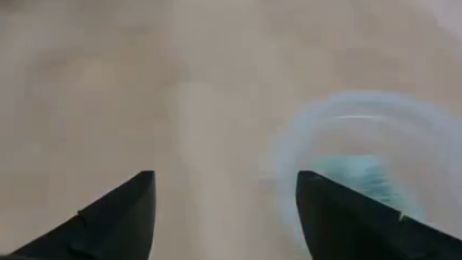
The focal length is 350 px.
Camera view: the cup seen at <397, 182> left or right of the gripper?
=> right
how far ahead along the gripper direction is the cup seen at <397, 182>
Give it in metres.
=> 0.090 m
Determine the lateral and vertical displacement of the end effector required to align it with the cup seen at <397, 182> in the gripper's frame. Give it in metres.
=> 0.114 m to the right / 0.052 m down
